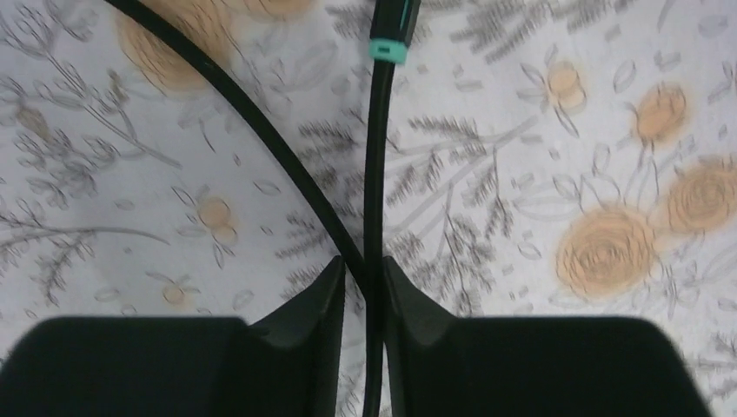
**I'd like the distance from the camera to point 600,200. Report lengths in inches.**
roughly 6 inches

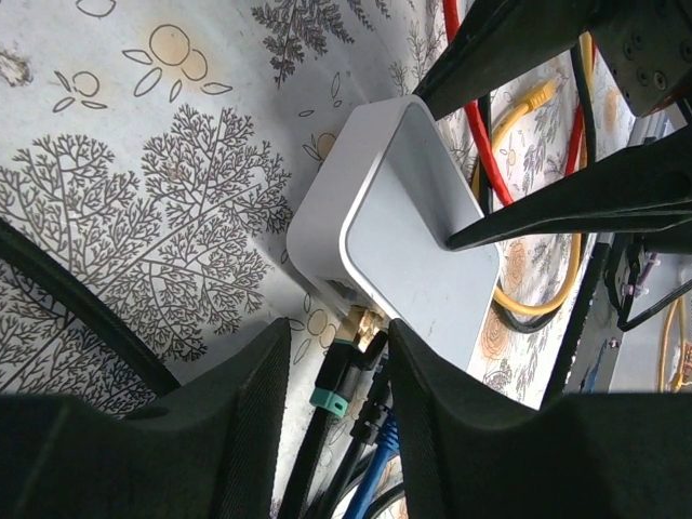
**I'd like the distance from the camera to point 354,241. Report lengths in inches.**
roughly 5 inches

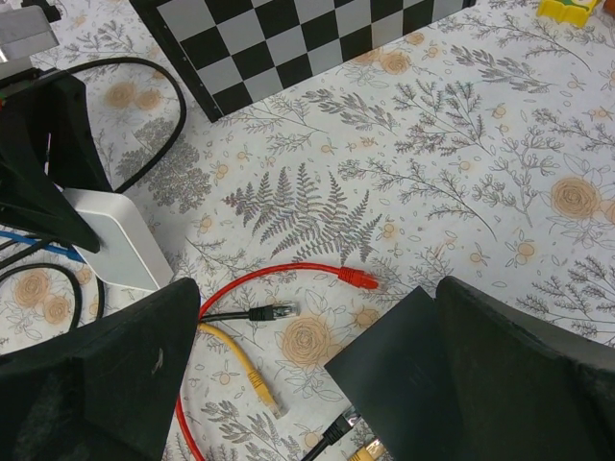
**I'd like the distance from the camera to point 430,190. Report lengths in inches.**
roughly 15 inches

